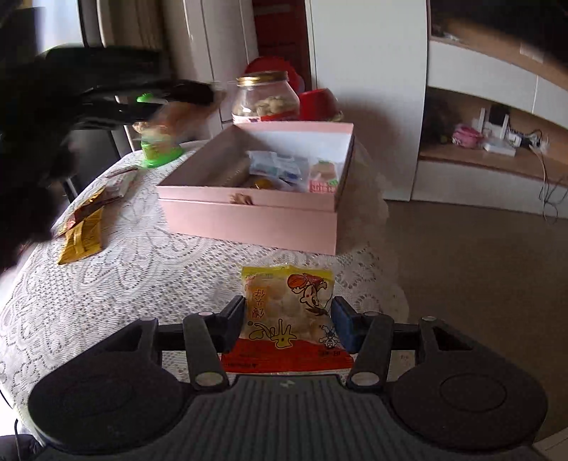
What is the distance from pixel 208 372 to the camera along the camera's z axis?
58 millimetres

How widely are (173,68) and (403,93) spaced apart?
2.844 feet

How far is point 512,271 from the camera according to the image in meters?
0.812

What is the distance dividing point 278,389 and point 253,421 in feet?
0.038

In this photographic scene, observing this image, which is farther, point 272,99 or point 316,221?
point 272,99

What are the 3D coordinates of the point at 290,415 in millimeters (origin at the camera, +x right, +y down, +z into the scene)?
(1, 36, 45)

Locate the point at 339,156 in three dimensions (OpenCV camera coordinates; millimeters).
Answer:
(78, -121, 377)

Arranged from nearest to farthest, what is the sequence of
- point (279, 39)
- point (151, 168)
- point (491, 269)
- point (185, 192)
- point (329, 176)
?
1. point (185, 192)
2. point (329, 176)
3. point (151, 168)
4. point (491, 269)
5. point (279, 39)

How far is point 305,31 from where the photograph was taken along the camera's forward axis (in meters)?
0.948

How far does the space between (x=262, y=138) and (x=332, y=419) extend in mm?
401

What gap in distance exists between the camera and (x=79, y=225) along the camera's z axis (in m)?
0.299

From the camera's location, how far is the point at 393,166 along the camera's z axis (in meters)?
1.061

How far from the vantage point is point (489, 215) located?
41.80 inches

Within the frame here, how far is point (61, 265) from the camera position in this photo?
10.94 inches

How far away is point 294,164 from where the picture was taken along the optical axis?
362 mm

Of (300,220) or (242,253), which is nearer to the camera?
(300,220)

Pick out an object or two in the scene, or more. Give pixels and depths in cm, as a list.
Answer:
- pink box (248, 216): 24.7 cm
- yellow snack packet (288, 312): 12.1 cm

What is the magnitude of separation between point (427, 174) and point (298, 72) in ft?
2.449
